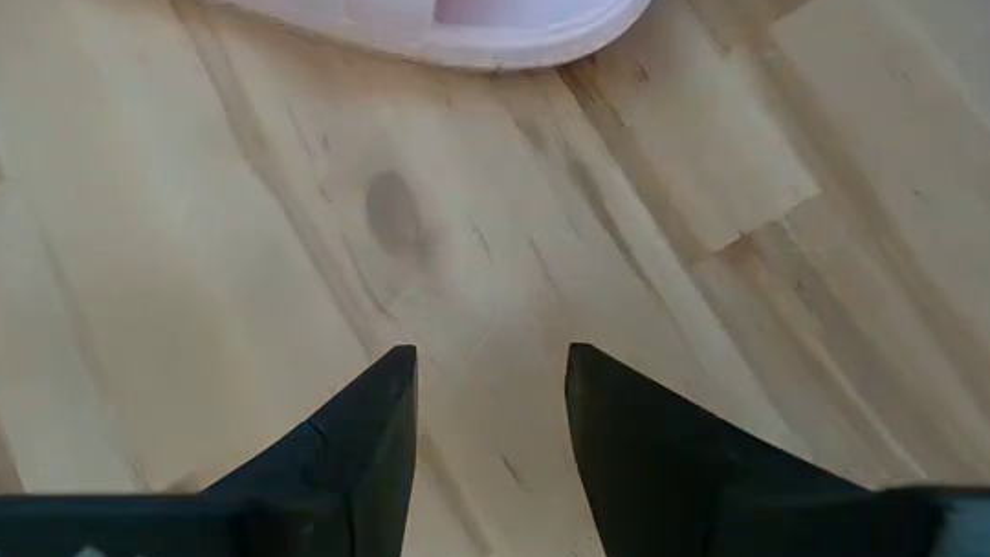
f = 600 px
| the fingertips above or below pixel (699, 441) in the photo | above |
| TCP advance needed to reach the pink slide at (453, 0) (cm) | 12.5 |
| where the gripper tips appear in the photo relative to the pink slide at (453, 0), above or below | below |
